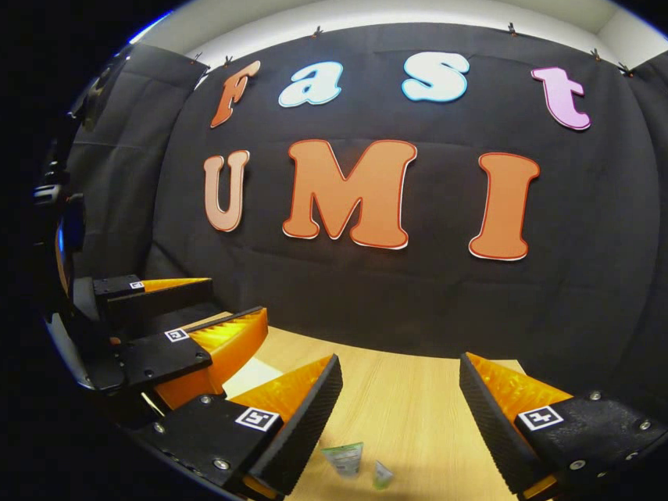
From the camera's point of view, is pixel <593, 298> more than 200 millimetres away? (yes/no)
yes
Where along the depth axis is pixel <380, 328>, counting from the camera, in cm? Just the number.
67.1
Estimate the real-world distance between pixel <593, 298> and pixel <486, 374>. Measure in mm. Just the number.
705
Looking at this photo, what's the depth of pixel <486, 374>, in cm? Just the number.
9.9
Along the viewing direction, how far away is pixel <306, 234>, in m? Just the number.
0.696
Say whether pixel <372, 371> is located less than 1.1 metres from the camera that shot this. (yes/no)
yes
